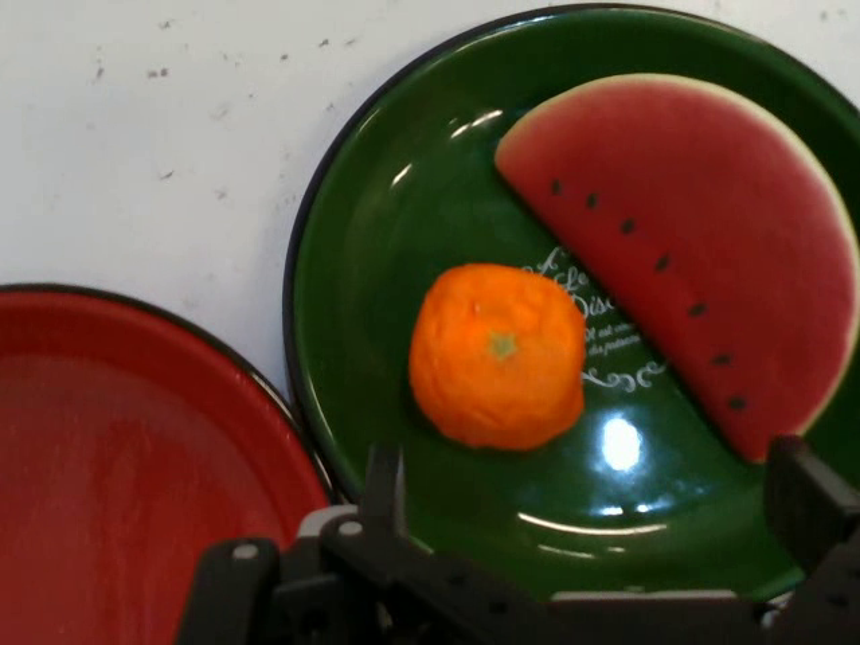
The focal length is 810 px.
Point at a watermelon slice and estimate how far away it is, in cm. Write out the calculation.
Pixel: (685, 195)
Edge pixels: (624, 307), (809, 150)
Apparent size = √((809 - 624)² + (307 - 150)²) = 243 px
Real size ≈ 7.9 cm
Depth = focal length · real size / apparent size = 810 · 7.9 / 243 = 26.3 cm
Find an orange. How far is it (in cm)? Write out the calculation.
Pixel: (497, 352)
Edge pixels: (494, 446), (499, 265)
Apparent size = √((499 - 494)² + (446 - 265)²) = 181 px
Real size ≈ 6.0 cm
Depth = focal length · real size / apparent size = 810 · 6.0 / 181 = 26.9 cm
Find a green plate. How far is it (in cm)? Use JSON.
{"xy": [634, 503], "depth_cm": 28.4}
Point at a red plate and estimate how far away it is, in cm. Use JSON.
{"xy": [151, 449], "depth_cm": 29.2}
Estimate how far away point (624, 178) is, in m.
0.289
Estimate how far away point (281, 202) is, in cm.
32.8
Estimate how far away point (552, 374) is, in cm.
25.5
